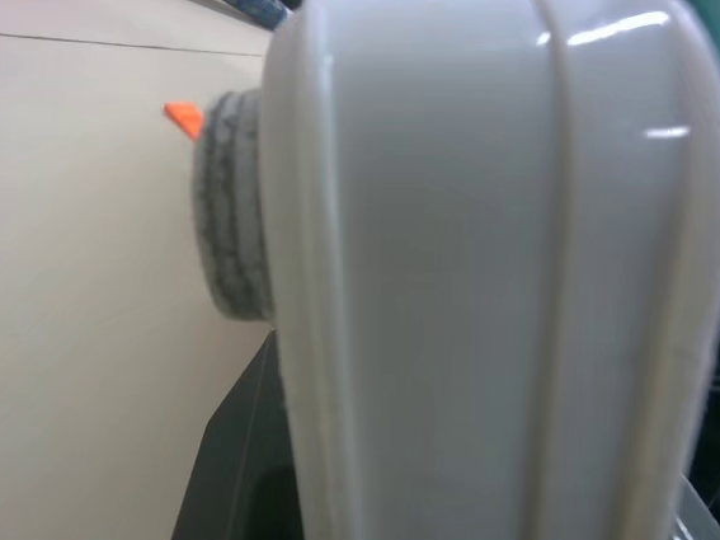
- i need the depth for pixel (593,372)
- ~0.051 m
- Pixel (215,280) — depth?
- ~0.056 m
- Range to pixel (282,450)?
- ~0.060 m
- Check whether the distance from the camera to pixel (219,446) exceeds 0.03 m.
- Yes
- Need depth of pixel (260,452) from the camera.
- ~0.060 m
